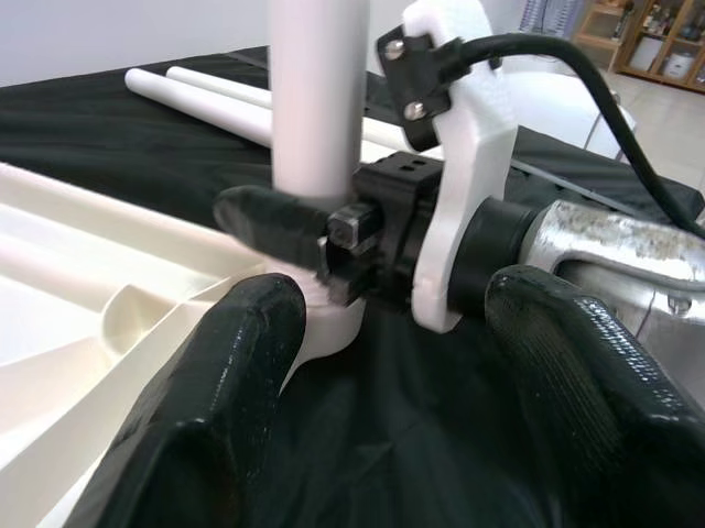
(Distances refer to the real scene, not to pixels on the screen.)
the spot at (499, 178) ↔ the spot at (188, 239) distance: 171 millimeters
farther from camera (the spot at (188, 239) vs the spot at (522, 374)): the spot at (188, 239)
distance from the spot at (592, 396) to the spot at (472, 17): 116 millimeters
less depth (the spot at (613, 283) vs the spot at (499, 178)): the spot at (613, 283)
range the spot at (672, 303) to the spot at (522, 374): 73 millimeters
further back: the spot at (592, 396) or the spot at (672, 303): the spot at (672, 303)
